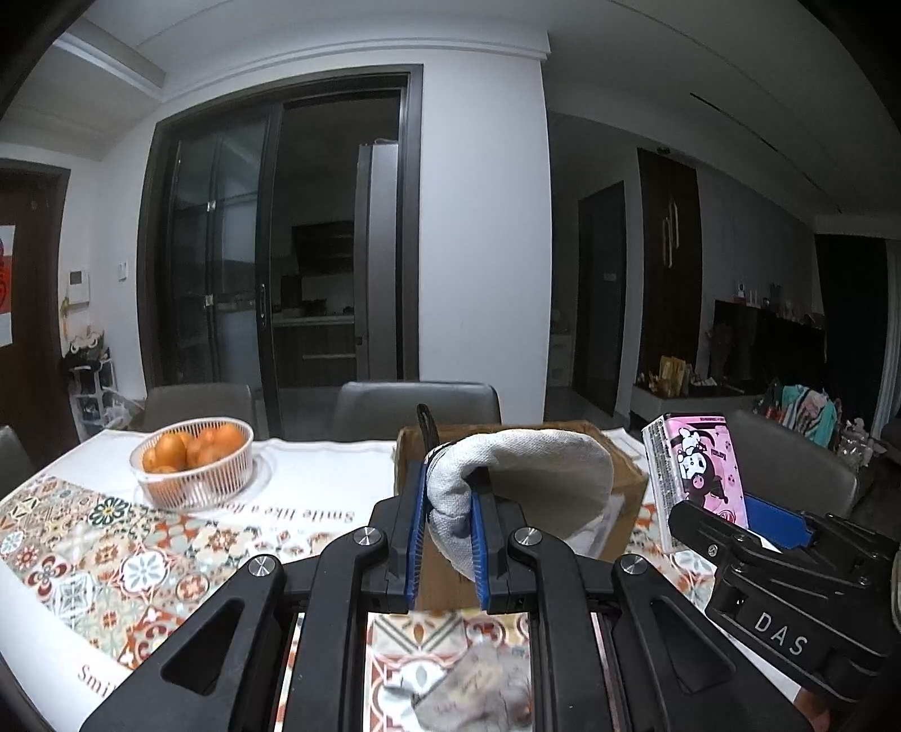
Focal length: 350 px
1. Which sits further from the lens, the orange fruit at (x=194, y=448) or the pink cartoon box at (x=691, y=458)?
orange fruit
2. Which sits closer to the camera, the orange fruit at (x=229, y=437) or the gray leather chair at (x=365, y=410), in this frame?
orange fruit
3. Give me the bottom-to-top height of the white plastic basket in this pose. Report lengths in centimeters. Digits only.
6.3
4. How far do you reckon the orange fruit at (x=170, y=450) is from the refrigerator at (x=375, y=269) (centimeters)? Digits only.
128.6
